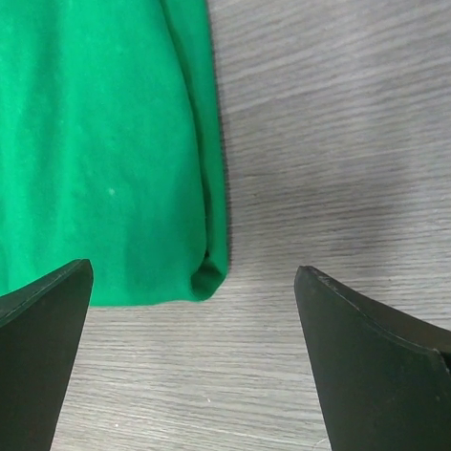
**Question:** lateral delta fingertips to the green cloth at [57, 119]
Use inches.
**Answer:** 2.7 in left.

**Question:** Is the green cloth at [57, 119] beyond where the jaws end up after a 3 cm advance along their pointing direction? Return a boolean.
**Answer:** True

